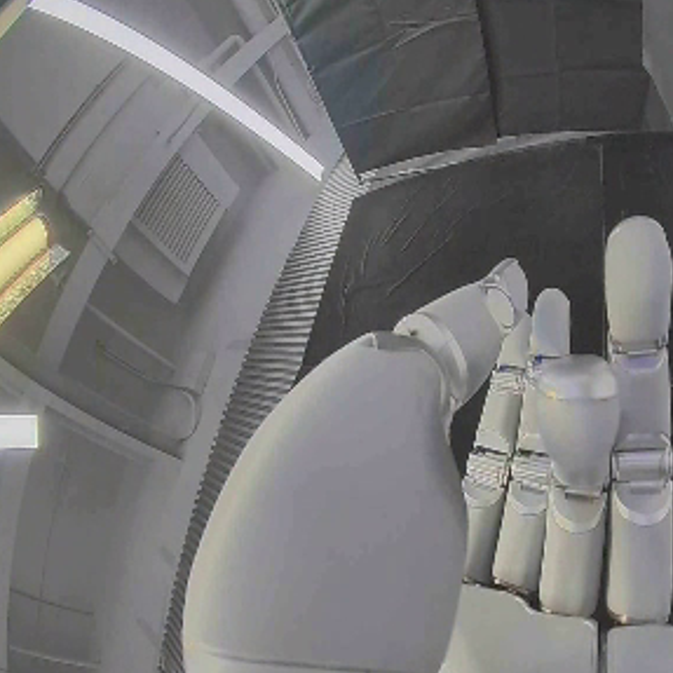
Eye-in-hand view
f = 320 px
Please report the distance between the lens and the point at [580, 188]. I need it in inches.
The depth is 29.9 in.
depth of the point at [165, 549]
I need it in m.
It's roughly 1.267 m from the lens.
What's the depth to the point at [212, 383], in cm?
I'd say 151.8 cm.
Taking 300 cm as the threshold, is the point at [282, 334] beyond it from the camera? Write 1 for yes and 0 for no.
0
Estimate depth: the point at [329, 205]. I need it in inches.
Approximately 63.7 in.
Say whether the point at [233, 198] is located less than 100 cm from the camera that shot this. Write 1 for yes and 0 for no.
0
